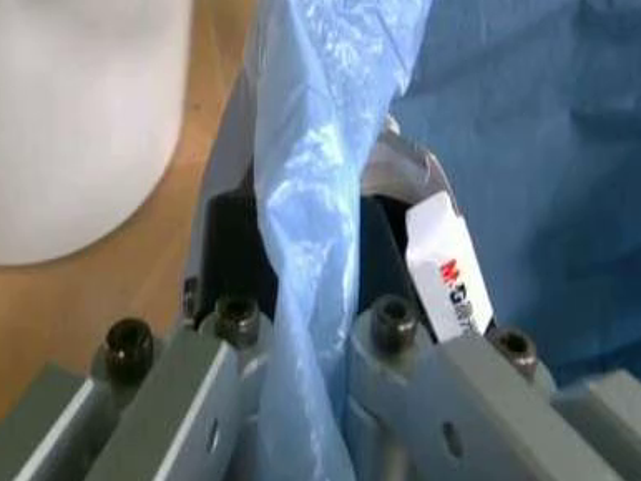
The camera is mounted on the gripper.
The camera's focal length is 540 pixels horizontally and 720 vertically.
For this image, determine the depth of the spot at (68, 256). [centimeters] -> 48.4 centimeters
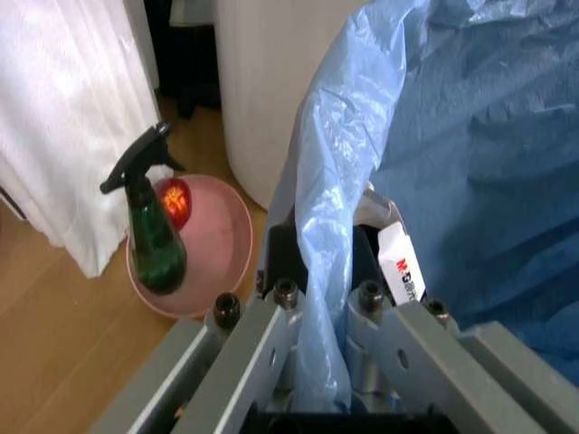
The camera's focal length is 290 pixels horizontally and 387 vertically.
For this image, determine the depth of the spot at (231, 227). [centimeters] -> 52.8 centimeters
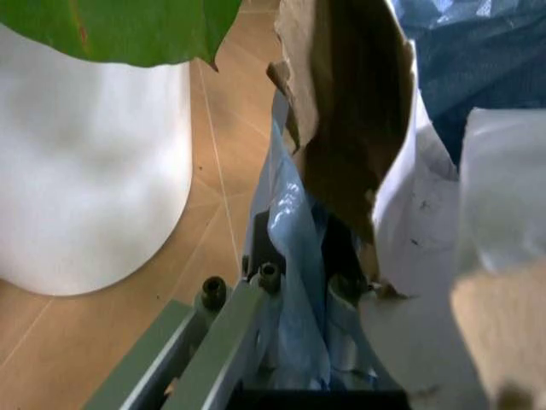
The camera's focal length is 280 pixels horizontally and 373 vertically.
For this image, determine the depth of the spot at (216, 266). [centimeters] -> 46.9 centimeters
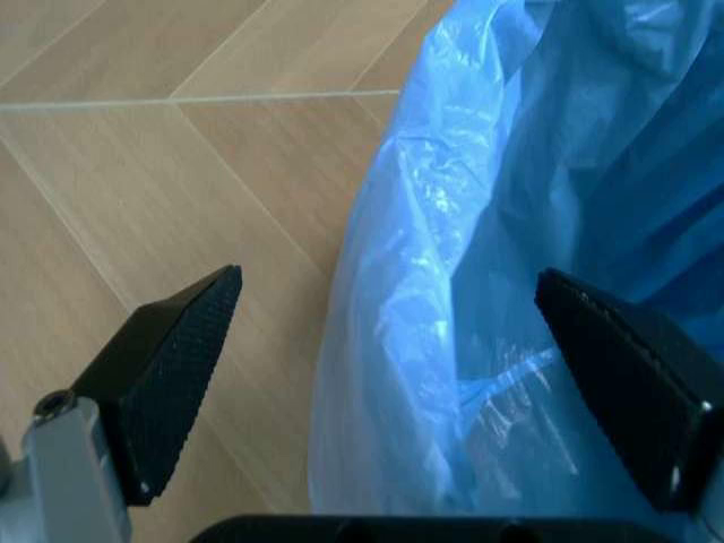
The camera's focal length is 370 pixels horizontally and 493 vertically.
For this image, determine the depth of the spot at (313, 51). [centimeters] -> 41.8 centimeters
